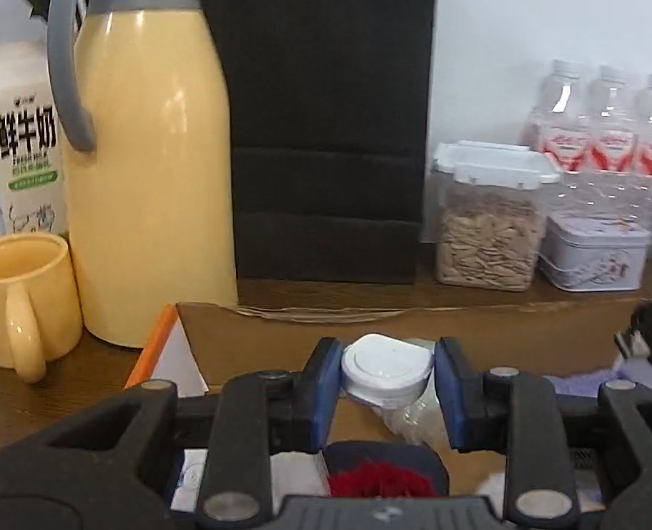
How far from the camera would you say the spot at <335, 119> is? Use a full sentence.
Judging by eye, the spot at <335, 119> is 18.3 inches from the camera.
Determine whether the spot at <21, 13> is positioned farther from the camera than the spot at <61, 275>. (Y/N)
Y
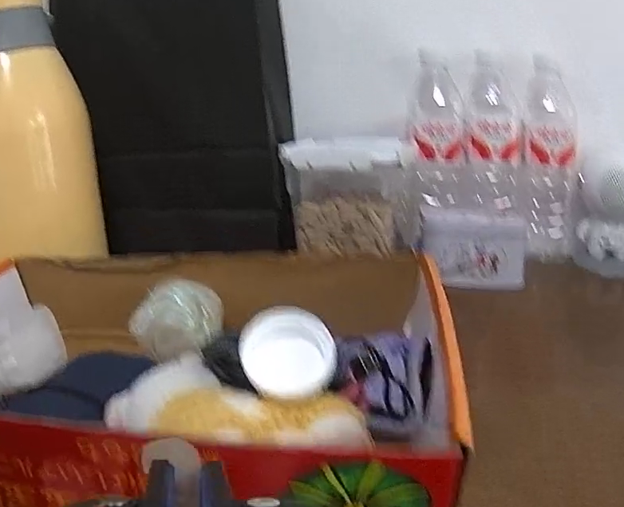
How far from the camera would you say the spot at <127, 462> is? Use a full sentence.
Judging by eye, the spot at <127, 462> is 8.1 inches from the camera.
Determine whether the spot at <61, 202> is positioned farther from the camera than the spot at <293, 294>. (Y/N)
Y
